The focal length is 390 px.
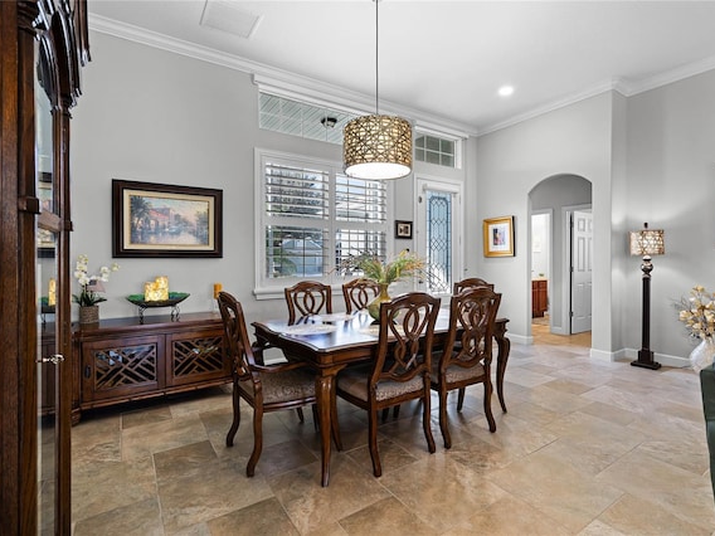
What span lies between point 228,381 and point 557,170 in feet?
15.3

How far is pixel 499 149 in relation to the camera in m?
5.84

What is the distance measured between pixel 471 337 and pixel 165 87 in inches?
139

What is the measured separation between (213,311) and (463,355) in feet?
8.16

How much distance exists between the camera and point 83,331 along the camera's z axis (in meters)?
2.92

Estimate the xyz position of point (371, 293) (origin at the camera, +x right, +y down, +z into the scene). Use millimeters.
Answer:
(169, 296, 4497)

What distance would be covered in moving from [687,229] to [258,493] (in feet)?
16.2

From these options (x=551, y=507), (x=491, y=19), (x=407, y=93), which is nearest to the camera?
(x=551, y=507)

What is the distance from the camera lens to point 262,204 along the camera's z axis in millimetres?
4231

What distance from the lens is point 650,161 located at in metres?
4.47

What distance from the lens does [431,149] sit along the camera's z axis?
572 cm

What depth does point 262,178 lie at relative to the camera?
4.23 m

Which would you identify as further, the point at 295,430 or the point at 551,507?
the point at 295,430

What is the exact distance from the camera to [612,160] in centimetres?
448

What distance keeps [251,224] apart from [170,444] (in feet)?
7.36

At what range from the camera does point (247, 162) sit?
415cm

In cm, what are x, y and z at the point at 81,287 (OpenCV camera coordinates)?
(-229, 16, 334)

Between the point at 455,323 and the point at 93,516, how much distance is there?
2.12m

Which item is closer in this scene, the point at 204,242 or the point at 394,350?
the point at 394,350

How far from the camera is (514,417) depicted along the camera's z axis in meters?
2.96

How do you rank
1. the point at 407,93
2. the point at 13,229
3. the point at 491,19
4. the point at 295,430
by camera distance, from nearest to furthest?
the point at 13,229 < the point at 295,430 < the point at 491,19 < the point at 407,93

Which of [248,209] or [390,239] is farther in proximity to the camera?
[390,239]

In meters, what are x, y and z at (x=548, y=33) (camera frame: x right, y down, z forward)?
(1.75, -2.15, 3.54)
